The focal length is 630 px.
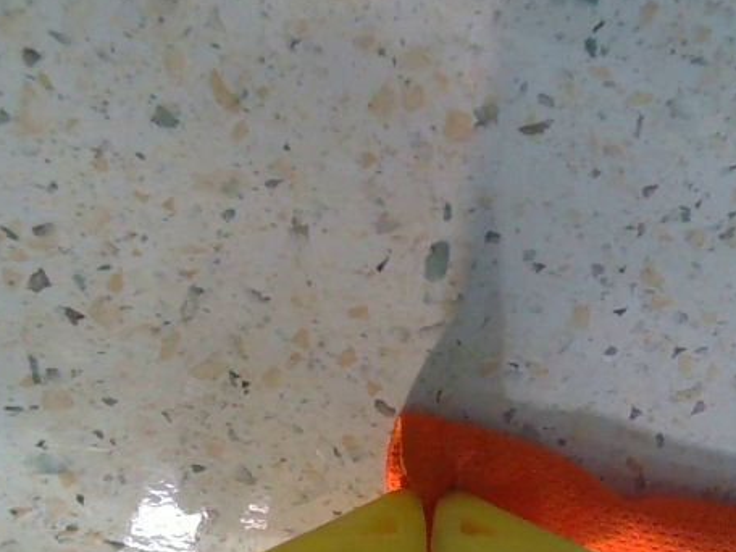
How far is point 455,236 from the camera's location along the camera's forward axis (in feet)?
0.28

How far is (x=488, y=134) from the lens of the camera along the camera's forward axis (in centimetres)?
8.0

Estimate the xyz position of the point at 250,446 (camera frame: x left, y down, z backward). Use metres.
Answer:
(0.017, 0.024, -0.090)

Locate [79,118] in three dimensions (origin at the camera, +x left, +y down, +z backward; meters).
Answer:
(0.034, -0.019, -0.079)

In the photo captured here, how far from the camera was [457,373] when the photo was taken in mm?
88

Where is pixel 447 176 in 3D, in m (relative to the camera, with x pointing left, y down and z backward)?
(-0.011, -0.013, -0.082)

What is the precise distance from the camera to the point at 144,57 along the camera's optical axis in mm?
77

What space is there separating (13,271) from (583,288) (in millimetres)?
75

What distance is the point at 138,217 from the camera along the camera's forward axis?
0.08m

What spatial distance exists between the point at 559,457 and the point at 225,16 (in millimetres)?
75

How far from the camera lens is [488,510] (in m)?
0.08

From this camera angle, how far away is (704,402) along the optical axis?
3.58 inches

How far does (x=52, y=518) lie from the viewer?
9.2cm

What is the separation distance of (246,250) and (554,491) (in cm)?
5.6

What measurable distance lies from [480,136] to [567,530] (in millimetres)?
59

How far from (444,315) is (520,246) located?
14 mm

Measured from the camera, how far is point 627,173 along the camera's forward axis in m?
0.08
